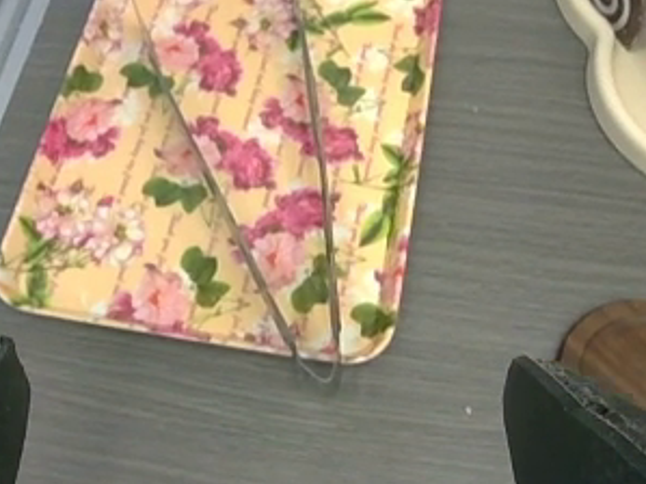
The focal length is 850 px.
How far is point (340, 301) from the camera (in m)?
0.446
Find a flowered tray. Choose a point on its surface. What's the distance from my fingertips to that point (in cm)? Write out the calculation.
Where the fingertips would meet: at (270, 381), depth ≈ 14.9 cm
Flowered tray: at (117, 240), depth ≈ 46.5 cm
Forward = object depth - fingertip depth = 46.5 - 14.9 = 31.6 cm
Right of the fingertips ≈ -9.1 cm
Down from the fingertips ≈ -3.8 cm
Total distance = sqrt(forward^2 + right^2 + down^2) = sqrt(31.6^2 + (-9.1)^2 + (-3.8)^2) = 33.1 cm
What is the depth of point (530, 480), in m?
0.138
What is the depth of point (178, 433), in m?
0.420
